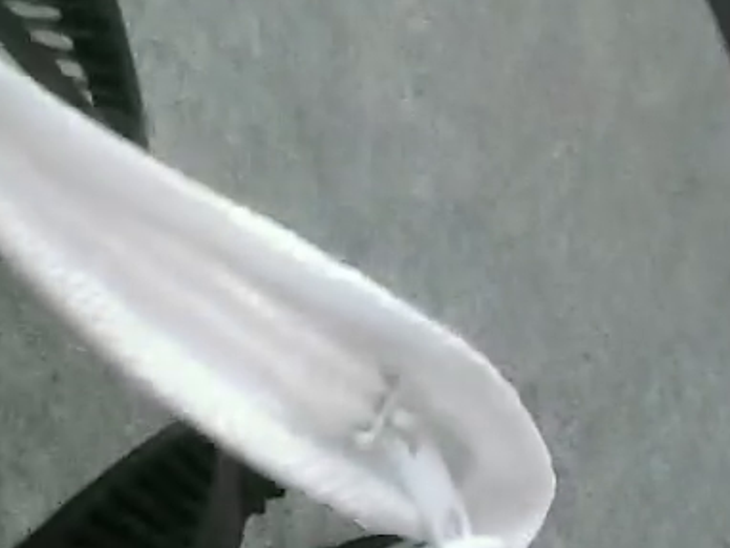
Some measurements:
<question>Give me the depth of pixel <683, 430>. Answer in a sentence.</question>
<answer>The distance from the camera to pixel <683, 430> is 42.6 centimeters.</answer>
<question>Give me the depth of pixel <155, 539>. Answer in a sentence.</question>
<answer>The distance from the camera to pixel <155, 539> is 9.4 centimeters.</answer>
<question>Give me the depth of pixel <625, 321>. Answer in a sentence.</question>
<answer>The distance from the camera to pixel <625, 321> is 42.6 centimeters.</answer>
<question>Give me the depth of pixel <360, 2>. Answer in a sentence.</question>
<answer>The distance from the camera to pixel <360, 2> is 39.6 centimeters.</answer>
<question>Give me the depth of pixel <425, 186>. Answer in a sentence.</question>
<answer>The distance from the camera to pixel <425, 186> is 38.7 centimeters.</answer>
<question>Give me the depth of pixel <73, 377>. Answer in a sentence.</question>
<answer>The distance from the camera to pixel <73, 377> is 29.6 centimeters.</answer>
